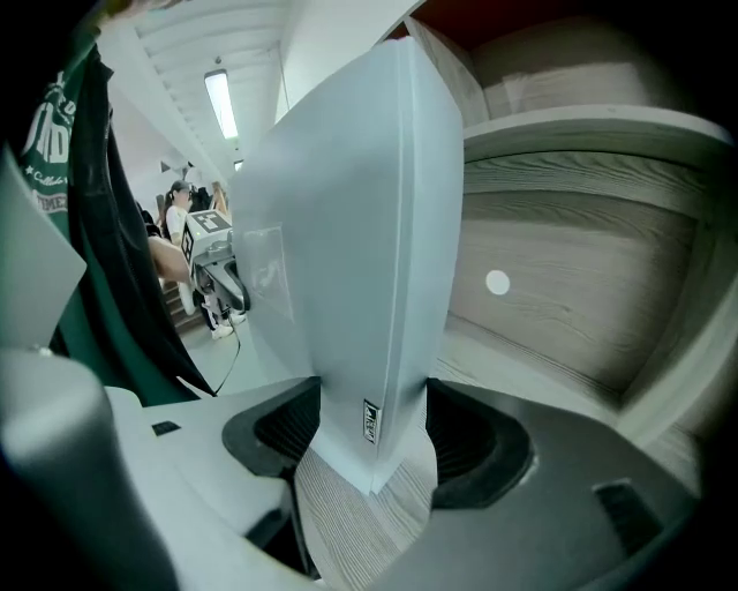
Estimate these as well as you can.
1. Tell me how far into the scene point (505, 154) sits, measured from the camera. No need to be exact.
17 centimetres
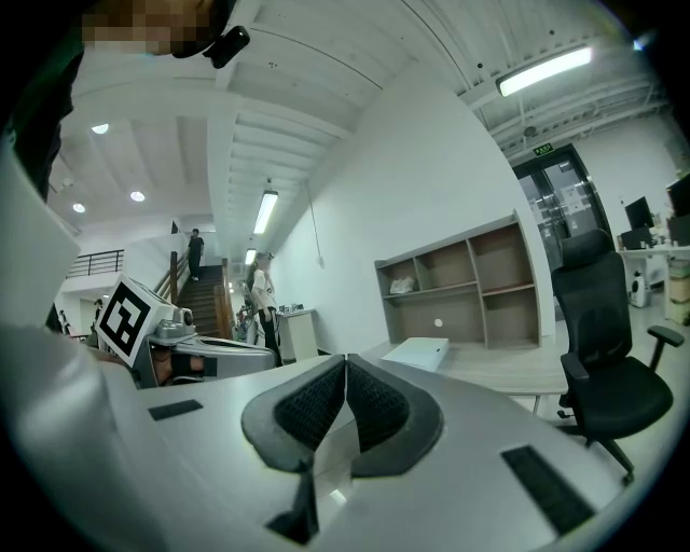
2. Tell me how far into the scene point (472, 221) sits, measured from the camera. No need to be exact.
74 centimetres
